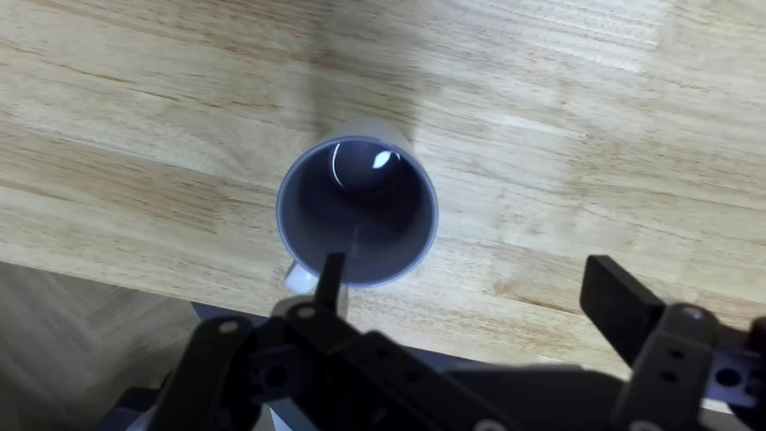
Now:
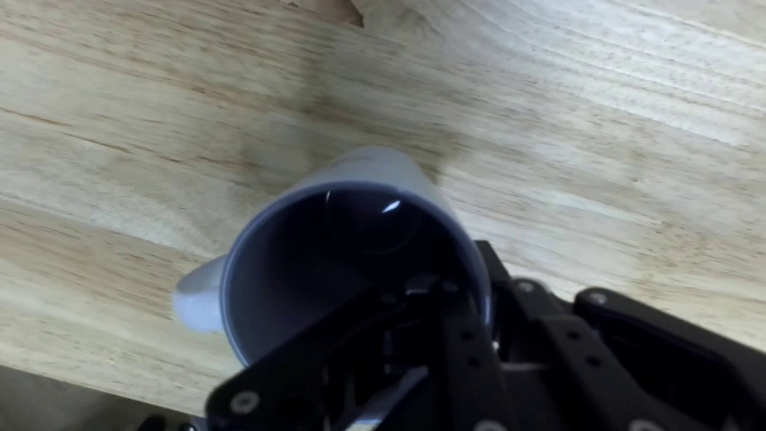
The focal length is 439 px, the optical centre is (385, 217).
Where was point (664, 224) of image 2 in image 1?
[587, 136]
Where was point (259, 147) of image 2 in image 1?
[278, 92]
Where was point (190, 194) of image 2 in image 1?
[227, 132]
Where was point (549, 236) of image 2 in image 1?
[502, 150]
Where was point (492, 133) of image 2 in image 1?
[455, 72]
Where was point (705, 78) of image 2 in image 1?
[610, 21]
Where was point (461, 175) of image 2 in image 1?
[433, 106]
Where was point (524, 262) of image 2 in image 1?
[484, 172]
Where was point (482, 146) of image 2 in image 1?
[447, 83]
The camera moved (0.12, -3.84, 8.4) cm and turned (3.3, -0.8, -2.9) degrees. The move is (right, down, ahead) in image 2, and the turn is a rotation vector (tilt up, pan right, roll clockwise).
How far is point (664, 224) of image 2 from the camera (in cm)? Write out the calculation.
In image 1: (587, 136)
Lens distortion: small
Corrected for the turn = (587, 136) rotated by (-3.3, 0.8, 2.9) degrees = (596, 172)
Shift in x = 596 − 664 = -68 px
Pixels from centre = 596 − 385 = 211 px
Depth = (focal length × move right − pixels from centre × move ahead) / shift = (439 × 0.12 − 211 × 8.4) / (-68) = (52.68 − 1772.4) / (-68) = -1719.72 / (-68) = 25.3 cm
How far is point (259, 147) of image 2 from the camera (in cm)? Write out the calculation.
In image 1: (278, 92)
Lens distortion: small
Corrected for the turn = (278, 92) rotated by (-3.3, 0.8, 2.9) degrees = (292, 114)
Shift in x = 292 − 259 = 33 px
Pixels from centre = 292 − 385 = -93 px
Depth = (focal length × move right − pixels from centre × move ahead) / shift = (439 × 0.12 − (-93) × 8.4) / 33 = (52.68 − (-781.2)) / 33 = 833.88 / 33 = 25.3 cm
